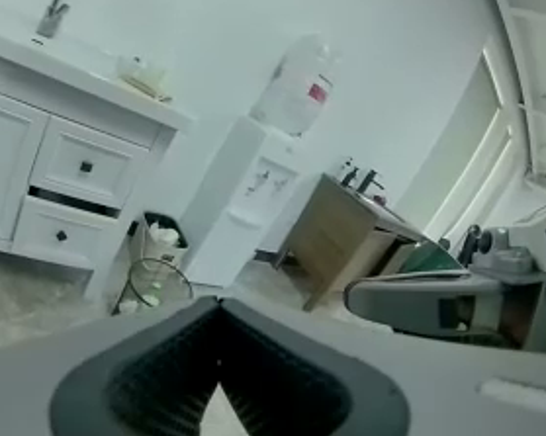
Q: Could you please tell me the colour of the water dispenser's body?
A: White
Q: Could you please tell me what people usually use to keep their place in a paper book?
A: A bookmark
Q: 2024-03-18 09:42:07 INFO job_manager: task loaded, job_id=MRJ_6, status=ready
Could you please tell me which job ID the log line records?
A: The job ID recorded in the log line is MRJ_6.
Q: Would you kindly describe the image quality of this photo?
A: The photo is somewhat soft and blurry, with fine details hard to make out.
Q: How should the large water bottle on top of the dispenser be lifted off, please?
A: Firmly with both hands, keeping it upright
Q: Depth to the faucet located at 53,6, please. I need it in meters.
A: 0.64 meters.
